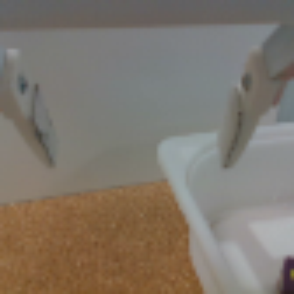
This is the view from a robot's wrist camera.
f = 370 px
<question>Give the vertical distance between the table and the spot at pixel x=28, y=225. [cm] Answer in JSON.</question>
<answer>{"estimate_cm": 0.0}</answer>
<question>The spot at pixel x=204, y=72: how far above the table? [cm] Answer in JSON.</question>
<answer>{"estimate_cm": 13.4}</answer>
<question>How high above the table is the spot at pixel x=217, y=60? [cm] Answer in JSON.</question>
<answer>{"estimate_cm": 14.7}</answer>
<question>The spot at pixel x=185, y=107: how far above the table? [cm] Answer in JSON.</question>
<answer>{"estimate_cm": 9.4}</answer>
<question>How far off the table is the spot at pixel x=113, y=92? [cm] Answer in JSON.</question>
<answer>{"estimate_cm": 12.3}</answer>
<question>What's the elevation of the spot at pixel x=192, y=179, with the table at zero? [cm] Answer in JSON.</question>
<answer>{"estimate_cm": 7.6}</answer>
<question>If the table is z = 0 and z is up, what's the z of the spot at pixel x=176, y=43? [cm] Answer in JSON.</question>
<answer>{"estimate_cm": 17.1}</answer>
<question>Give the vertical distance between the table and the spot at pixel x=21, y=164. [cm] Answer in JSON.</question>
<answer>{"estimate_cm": 4.9}</answer>
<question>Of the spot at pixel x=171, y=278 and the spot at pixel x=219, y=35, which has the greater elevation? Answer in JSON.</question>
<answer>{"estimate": "spot at pixel x=219, y=35"}</answer>
